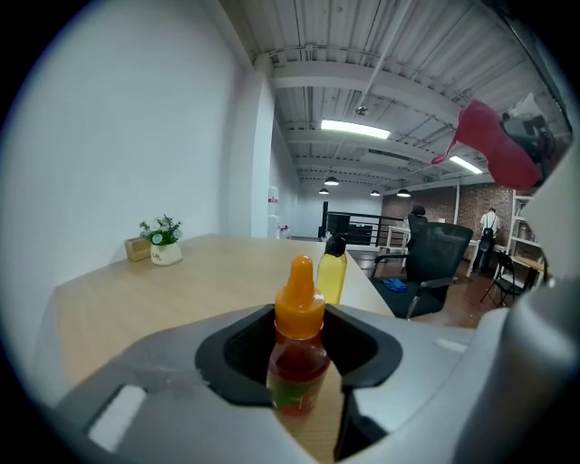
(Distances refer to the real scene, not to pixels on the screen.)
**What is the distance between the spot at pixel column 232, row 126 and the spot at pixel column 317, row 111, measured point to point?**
approx. 1.90 m

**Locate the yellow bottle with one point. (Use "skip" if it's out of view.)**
column 331, row 271

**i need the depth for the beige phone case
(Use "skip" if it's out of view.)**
skip

